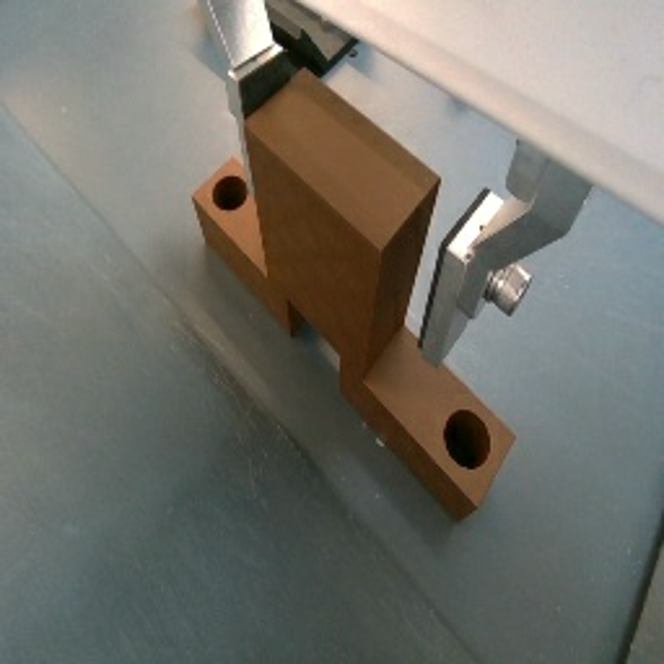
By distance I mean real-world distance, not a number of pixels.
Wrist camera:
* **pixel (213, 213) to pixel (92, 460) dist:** 4.5 inches
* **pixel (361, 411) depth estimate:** 7.8 inches
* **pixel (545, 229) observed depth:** 3.5 inches
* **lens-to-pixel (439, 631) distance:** 6.2 inches
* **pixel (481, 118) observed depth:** 11.1 inches
